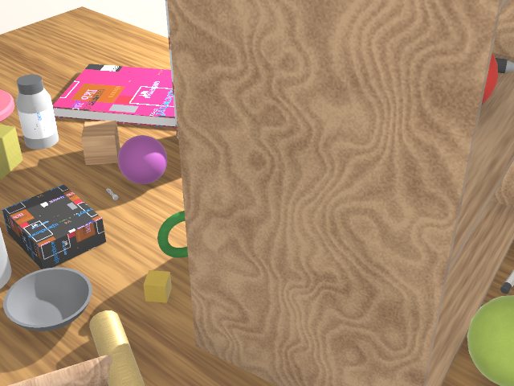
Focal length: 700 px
- Would you say the ball at (142,159) is wider than 8 centimetres?
- no
- Give the true size of the bottle at (36,112) along its longest axis. A rough figure will do. Spell it out.
- nine centimetres
- For a two-finger grasp, how wide is the bottle at (36,112)? A rough figure will do. Spell it out.
- four centimetres
- Estimate how far from the lens the bottle at (36,112) is. A rough figure will do. Spell it out.
- eighty-six centimetres
